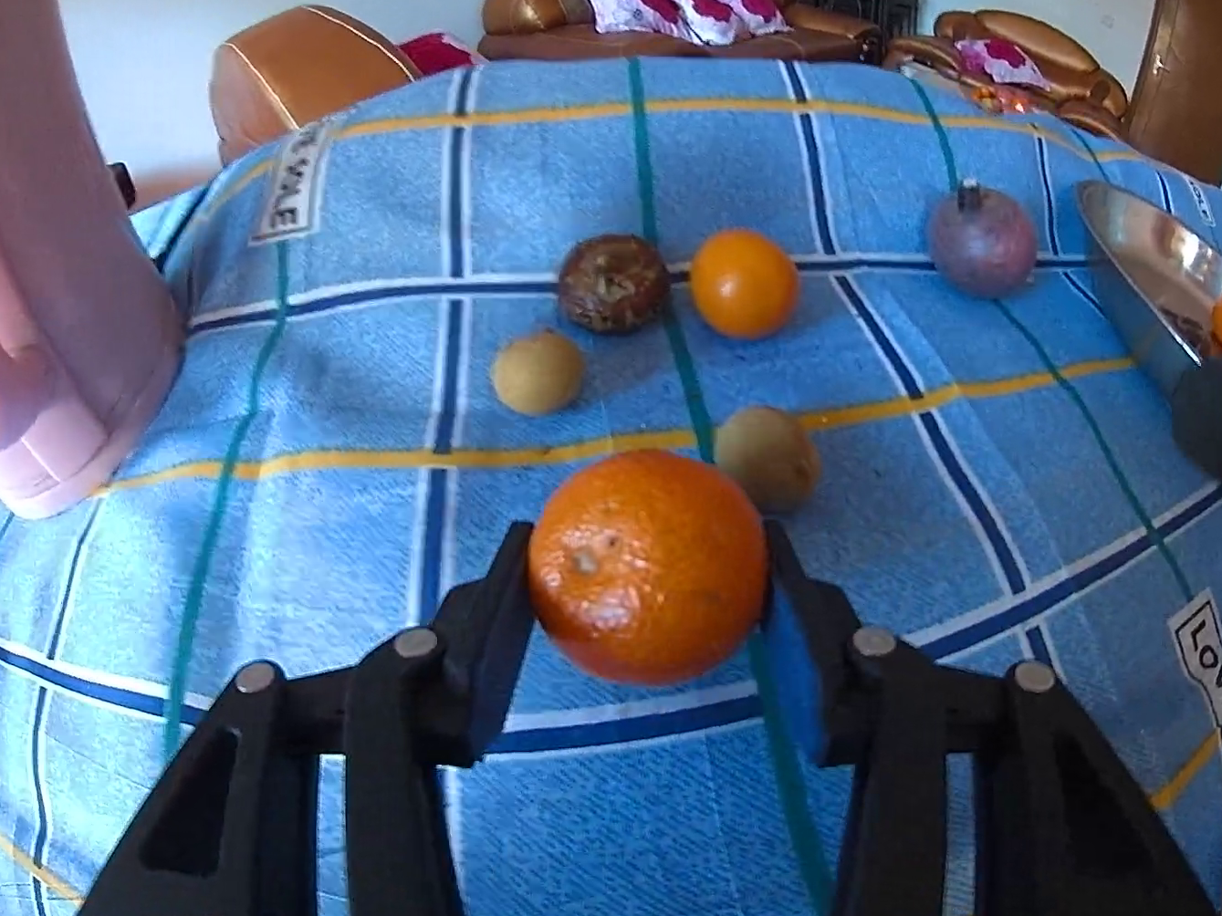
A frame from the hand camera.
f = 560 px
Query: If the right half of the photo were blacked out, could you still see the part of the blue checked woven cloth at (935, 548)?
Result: no
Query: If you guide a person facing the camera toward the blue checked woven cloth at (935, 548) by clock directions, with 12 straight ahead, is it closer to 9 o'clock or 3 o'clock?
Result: 9 o'clock
